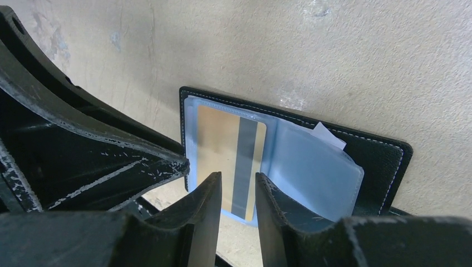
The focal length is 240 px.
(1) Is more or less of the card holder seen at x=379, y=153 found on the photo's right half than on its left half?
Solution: more
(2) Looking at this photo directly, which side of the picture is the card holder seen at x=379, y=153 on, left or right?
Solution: right
